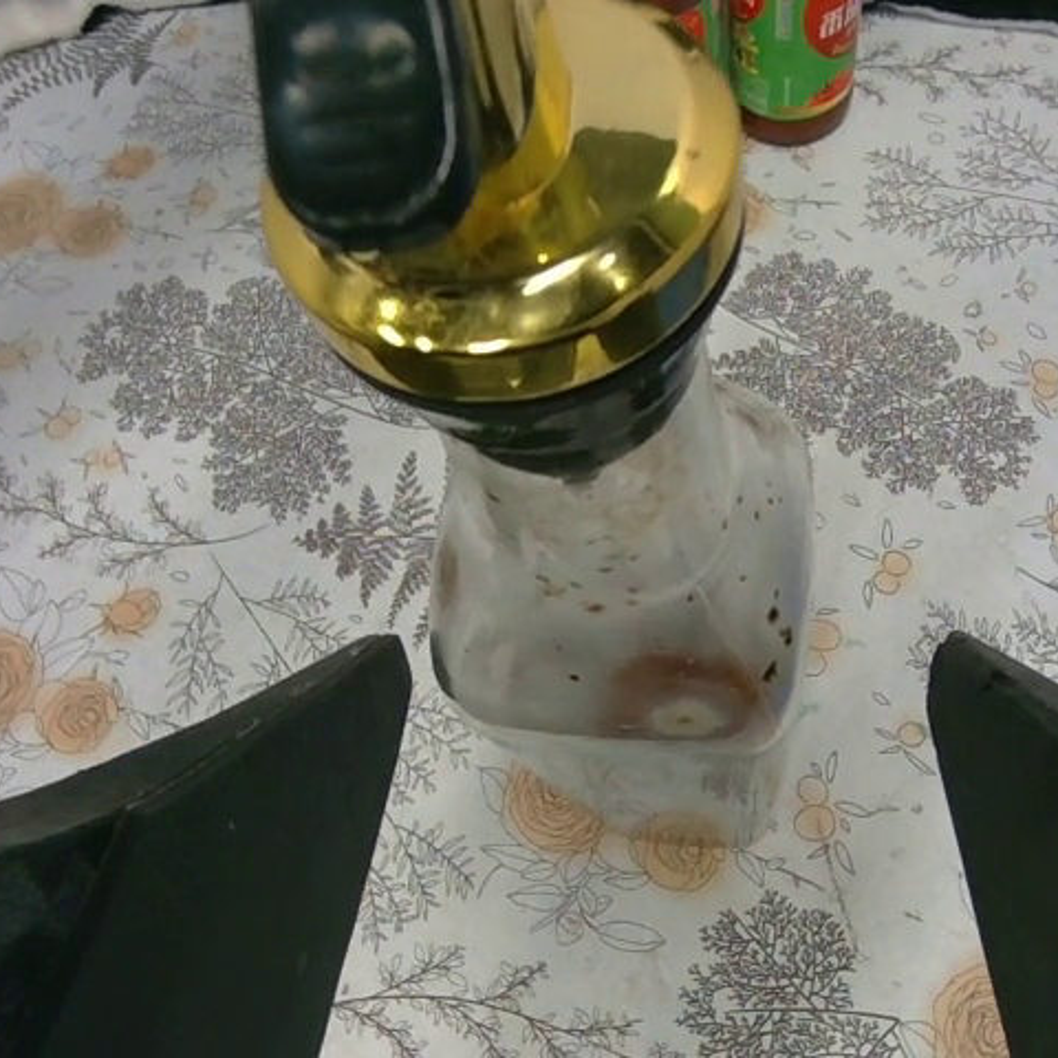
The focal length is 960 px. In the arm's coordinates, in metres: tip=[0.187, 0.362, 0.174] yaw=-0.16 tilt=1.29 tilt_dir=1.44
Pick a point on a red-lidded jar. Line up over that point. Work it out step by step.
Red-lidded jar: at (792, 45)
Where the gripper would land: (663, 656)
Gap right in the image: about 0.037 m
Gap up in the image: about 0.266 m
Image right, in the arm's axes = (cos(yaw), sin(yaw)) = (cos(-0.16), sin(-0.16)) = (0.987, -0.159)
Image up, in the arm's axes = (-sin(yaw), cos(yaw)) = (0.159, 0.987)
Move = gap right * image right + gap up * image up = 0.037 * (0.987, -0.159) + 0.266 * (0.159, 0.987) = (0.079, 0.257) m
Target = tip + move = (0.187, 0.362) + (0.079, 0.257) = (0.266, 0.619) m
Distance to move = sqrt(0.079^2 + 0.257^2) = 0.269 m
Lined up before moving (within 0.02 m)? 0.269 >= 0.02, so no
